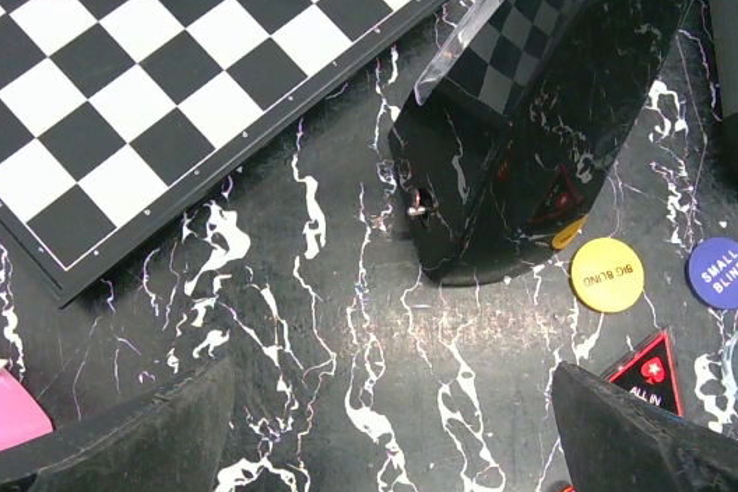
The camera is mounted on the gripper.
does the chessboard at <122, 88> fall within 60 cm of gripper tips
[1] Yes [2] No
1
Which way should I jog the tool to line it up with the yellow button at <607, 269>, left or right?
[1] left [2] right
2
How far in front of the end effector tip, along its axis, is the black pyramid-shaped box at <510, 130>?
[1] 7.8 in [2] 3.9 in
2
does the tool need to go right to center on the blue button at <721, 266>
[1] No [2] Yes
2
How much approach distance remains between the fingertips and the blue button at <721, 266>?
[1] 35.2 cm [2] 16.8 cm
2
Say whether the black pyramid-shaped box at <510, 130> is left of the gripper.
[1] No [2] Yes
1
